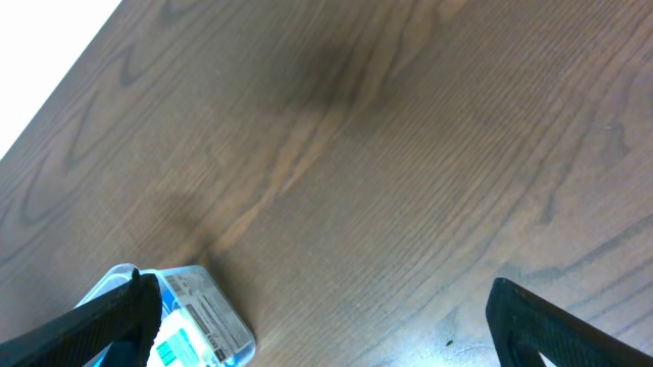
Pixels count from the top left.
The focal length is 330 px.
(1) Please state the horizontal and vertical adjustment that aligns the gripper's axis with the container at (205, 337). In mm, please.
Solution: You'd move 99 mm left and 161 mm down.
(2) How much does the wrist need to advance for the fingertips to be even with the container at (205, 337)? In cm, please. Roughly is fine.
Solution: Around 12 cm to go.
